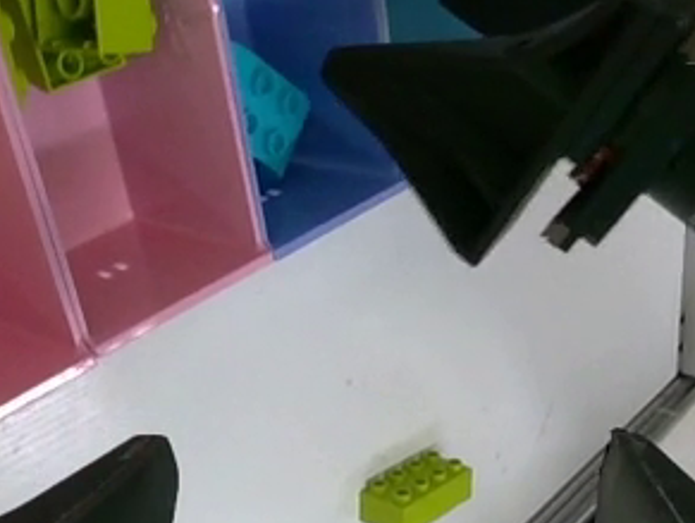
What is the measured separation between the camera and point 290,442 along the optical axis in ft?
1.502

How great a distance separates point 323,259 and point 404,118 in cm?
17.7

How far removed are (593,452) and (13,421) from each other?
51.6cm

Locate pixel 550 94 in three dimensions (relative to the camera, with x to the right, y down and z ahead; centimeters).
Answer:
(5.2, -4.2, 24.1)

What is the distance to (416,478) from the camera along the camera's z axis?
20.39 inches

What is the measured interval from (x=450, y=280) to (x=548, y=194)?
109mm

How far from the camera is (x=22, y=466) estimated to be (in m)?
0.347

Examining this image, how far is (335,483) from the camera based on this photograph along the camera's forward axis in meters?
0.490

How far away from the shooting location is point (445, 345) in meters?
0.546

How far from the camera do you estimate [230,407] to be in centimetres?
42.3

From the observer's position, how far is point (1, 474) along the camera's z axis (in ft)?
1.122

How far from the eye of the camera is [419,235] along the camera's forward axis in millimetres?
509

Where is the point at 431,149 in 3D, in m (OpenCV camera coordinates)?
(0.025, -0.033, 0.285)

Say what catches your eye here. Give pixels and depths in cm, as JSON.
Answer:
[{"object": "containers", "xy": [228, 111], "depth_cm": 30.5}]

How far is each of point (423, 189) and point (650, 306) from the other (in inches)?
21.01

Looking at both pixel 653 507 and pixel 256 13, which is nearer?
pixel 653 507

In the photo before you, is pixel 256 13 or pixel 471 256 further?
pixel 256 13

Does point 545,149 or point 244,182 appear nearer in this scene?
point 545,149
